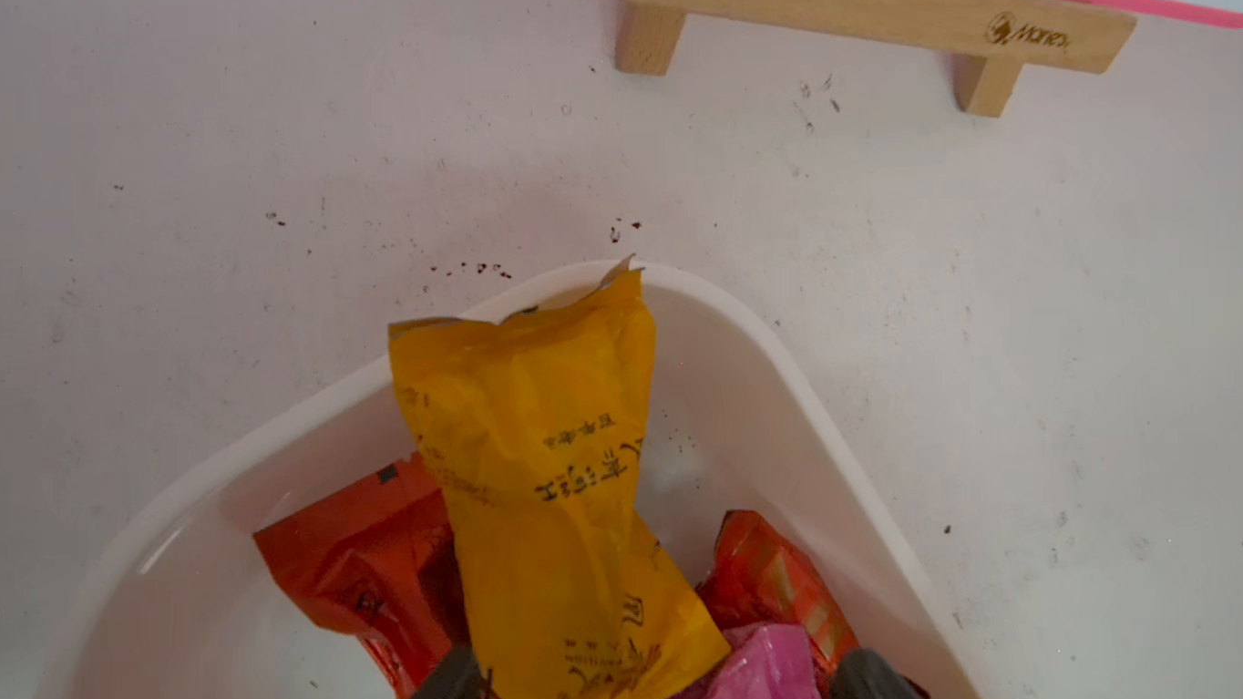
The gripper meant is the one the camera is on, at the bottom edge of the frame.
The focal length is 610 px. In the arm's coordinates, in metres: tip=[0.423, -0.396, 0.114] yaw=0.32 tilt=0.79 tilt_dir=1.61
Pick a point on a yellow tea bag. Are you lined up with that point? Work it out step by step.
Yellow tea bag: at (546, 522)
Going straight down, the gripper lands at: (609, 645)
Offset right in the image ≈ -0.016 m
Offset up in the image ≈ 0.023 m
Image right, in the arm's axes = (cos(yaw), sin(yaw)) = (cos(0.32), sin(0.32)) = (0.949, 0.315)
Image up, in the arm's axes = (-sin(yaw), cos(yaw)) = (-0.315, 0.949)
Move = offset right * image right + offset up * image up = -0.016 * (0.949, 0.315) + 0.023 * (-0.315, 0.949) = (-0.022, 0.017) m
Goal = tip + move = (0.423, -0.396) + (-0.022, 0.017) = (0.401, -0.379) m
Distance to move = sqrt((-0.022)^2 + 0.017^2) = 0.028 m
Lined up (within 0.02 m)? 0.028 >= 0.02, so no
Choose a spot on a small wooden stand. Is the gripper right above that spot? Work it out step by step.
Small wooden stand: at (869, 5)
Going straight down, the gripper lands at: (609, 645)
Offset right in the image ≈ 0.083 m
Offset up in the image ≈ 0.176 m
Image right, in the arm's axes = (cos(yaw), sin(yaw)) = (cos(0.32), sin(0.32)) = (0.949, 0.315)
Image up, in the arm's axes = (-sin(yaw), cos(yaw)) = (-0.315, 0.949)
Move = offset right * image right + offset up * image up = 0.083 * (0.949, 0.315) + 0.176 * (-0.315, 0.949) = (0.023, 0.193) m
Goal = tip + move = (0.423, -0.396) + (0.023, 0.193) = (0.446, -0.203) m
Distance to move = sqrt(0.023^2 + 0.193^2) = 0.194 m
Lined up (within 0.02 m)? 0.194 >= 0.02, so no
